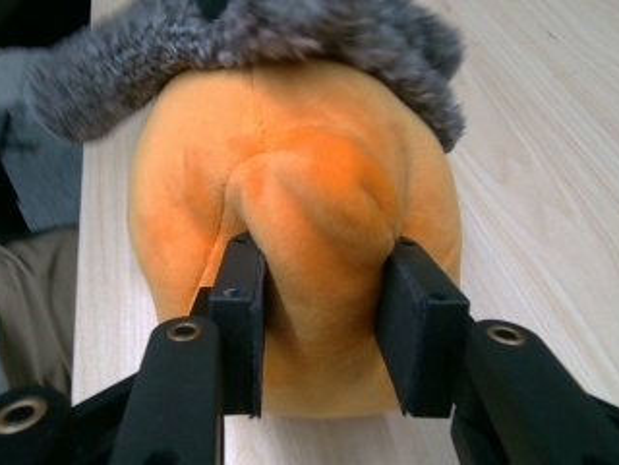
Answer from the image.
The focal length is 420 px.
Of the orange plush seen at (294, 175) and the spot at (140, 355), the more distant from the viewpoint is the spot at (140, 355).
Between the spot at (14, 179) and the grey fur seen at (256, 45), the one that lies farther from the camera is the spot at (14, 179).
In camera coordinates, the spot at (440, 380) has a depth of 78 millimeters.
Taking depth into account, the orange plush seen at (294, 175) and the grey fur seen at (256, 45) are 30 millimeters apart.
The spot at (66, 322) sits 281 millimeters from the camera.
